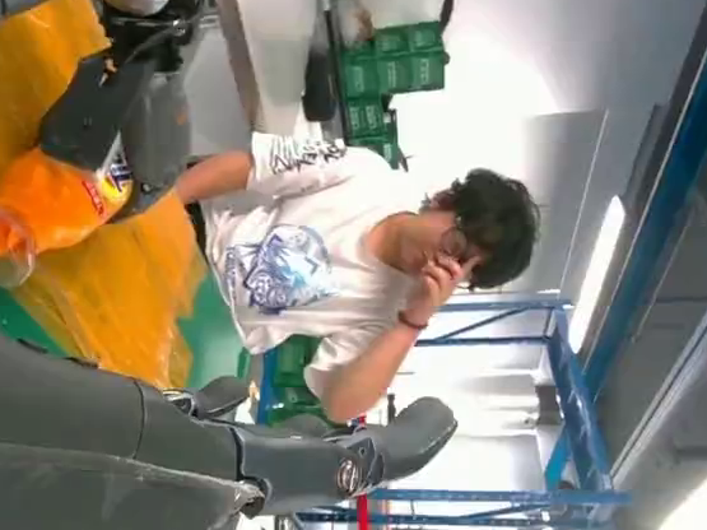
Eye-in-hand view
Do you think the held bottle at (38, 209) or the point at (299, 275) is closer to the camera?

Closer: the held bottle at (38, 209)

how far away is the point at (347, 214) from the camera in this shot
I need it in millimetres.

It's 994 millimetres away.

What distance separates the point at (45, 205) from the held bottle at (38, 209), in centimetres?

Looks like 0.6 centimetres.

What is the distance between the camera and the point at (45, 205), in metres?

Approximately 0.419 metres.

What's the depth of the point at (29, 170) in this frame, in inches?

That's 16.6 inches.

